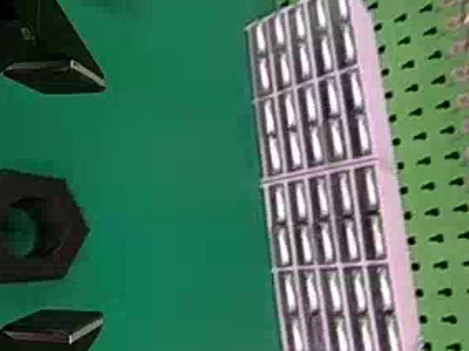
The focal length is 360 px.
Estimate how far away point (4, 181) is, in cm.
26.8
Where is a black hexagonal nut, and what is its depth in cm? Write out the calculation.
Pixel: (32, 194)
Endpoints: (27, 174), (27, 280)
Apparent size = 280 - 174 = 106 px
Actual size ≈ 8.3 cm
Depth = focal length × actual size / apparent size = 360 × 8.3 / 106 = 28.2 cm
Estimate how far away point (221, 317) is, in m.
0.534
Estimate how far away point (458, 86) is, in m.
0.660
